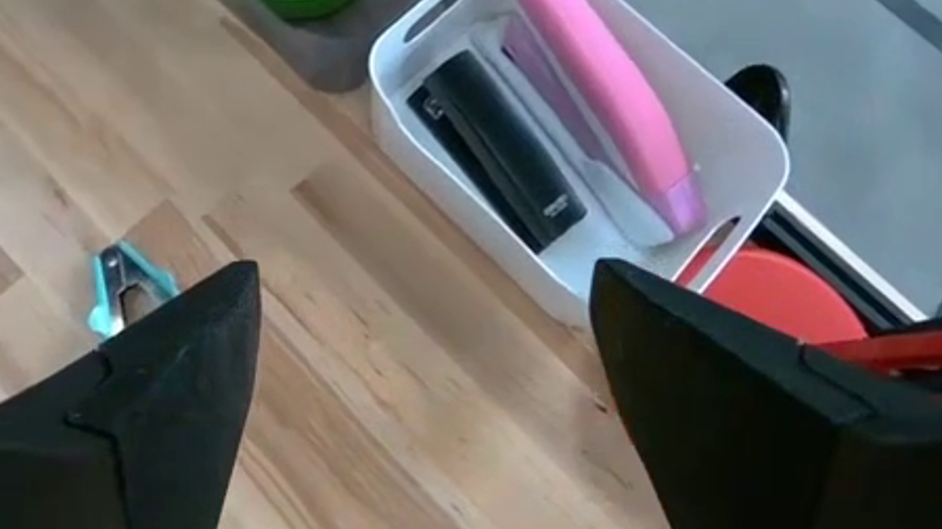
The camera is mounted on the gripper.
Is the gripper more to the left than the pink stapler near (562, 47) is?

yes

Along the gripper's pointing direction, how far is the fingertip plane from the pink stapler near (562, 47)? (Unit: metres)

Close to 0.267 m.

